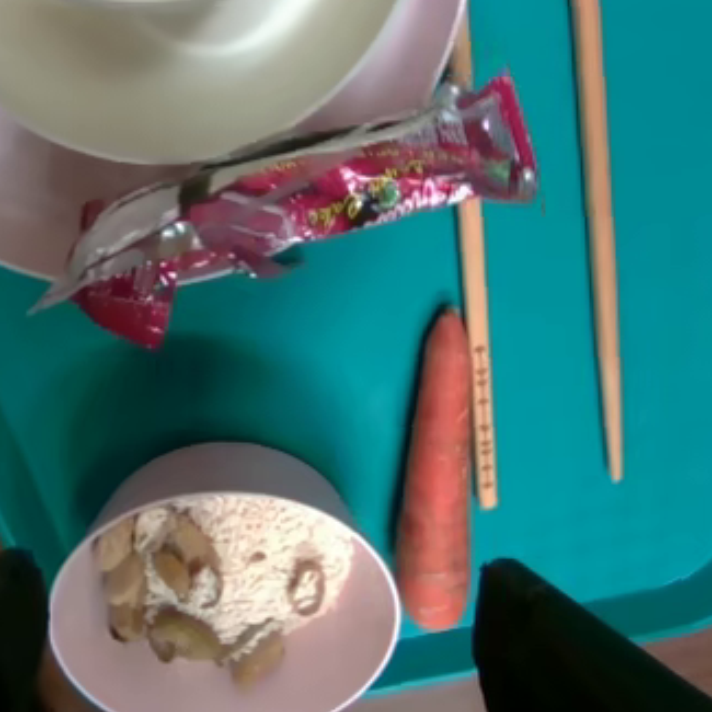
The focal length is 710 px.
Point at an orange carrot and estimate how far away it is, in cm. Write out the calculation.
Location: (432, 529)
Edges: (408, 469), (467, 469)
Size in the image = 467 − 408 = 59 px
Actual size ≈ 2.0 cm
Depth = focal length × actual size / size in the image = 710 × 2.0 / 59 = 24.1 cm
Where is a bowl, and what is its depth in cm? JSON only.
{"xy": [180, 693], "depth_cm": 27.3}
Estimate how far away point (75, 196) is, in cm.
21.7
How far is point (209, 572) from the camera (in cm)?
25.5
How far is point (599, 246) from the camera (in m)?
0.232
